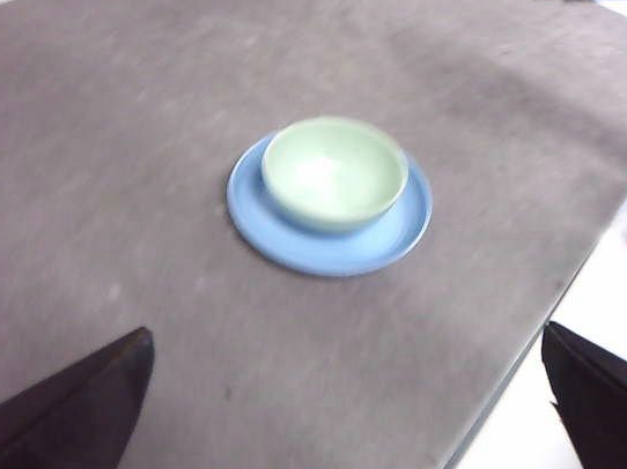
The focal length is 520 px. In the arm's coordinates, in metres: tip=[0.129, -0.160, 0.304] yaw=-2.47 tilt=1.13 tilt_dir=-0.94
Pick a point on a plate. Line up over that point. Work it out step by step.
Plate: at (319, 253)
Going straight down, the gripper lands: below the picture
Offset right in the picture ≈ -0.007 m
Offset up in the picture ≈ 0.250 m
Picture right, in the arm's axes = (cos(yaw), sin(yaw)) = (cos(-2.47), sin(-2.47)) = (-0.783, -0.622)
Picture up, in the arm's axes = (-sin(yaw), cos(yaw)) = (0.622, -0.783)
Move = offset right × picture right + offset up × picture up = -0.007 × (-0.783, -0.622) + 0.250 × (0.622, -0.783) = (0.161, -0.191) m
New position = tip + move = (0.129, -0.160) + (0.161, -0.191) = (0.290, -0.351) m
Length of the move = √(0.161² + (-0.191)²) = 0.250 m
Lined up before the move (within 0.02 m)? 0.250 ≥ 0.02, so no
